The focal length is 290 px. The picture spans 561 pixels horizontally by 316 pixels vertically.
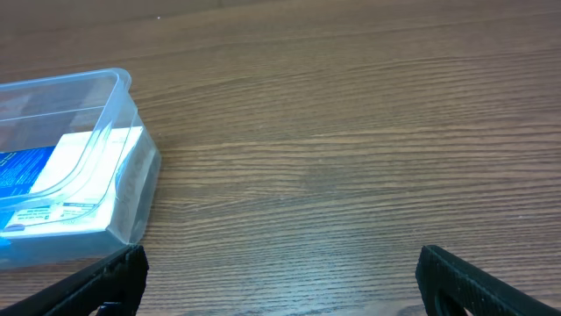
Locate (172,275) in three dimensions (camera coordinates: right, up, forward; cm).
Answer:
(-8.2, -9.2, 22.0)

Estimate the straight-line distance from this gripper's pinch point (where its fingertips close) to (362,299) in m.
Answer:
0.13

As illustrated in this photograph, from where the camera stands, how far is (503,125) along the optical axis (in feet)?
0.91

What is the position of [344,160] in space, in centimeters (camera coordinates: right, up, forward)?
(6.3, -0.3, 27.3)

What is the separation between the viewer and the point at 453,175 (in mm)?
248

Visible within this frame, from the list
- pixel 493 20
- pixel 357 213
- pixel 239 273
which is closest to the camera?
pixel 239 273

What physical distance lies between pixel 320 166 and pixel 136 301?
8.05 inches

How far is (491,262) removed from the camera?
198 millimetres

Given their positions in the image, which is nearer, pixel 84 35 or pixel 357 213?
pixel 357 213

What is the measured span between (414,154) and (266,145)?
14.5 cm

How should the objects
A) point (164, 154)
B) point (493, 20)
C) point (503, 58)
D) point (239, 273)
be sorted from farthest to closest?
point (493, 20), point (503, 58), point (164, 154), point (239, 273)

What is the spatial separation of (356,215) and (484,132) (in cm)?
15.9

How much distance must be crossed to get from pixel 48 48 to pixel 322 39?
0.51 m

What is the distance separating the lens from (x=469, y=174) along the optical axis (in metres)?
0.25

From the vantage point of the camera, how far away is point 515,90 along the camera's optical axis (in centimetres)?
30.7

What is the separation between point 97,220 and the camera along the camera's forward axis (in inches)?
8.29

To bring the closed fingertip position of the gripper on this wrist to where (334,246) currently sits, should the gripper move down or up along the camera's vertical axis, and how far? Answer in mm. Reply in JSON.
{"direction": "down", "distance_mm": 34}

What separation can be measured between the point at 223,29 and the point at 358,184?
0.38m

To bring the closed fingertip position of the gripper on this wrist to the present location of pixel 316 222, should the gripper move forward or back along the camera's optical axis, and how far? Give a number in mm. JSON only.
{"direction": "forward", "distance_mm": 140}

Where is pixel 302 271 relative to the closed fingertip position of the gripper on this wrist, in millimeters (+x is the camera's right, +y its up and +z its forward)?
(19, -50, 116)

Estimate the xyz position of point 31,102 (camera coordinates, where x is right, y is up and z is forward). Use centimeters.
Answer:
(-23.0, 5.1, 26.3)

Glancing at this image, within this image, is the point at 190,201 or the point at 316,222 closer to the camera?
the point at 316,222

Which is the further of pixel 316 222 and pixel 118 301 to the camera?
pixel 316 222

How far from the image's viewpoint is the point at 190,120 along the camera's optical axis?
1.114ft

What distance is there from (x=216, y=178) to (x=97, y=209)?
0.10 meters

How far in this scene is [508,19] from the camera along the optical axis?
0.40 meters

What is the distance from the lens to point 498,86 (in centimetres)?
31.4
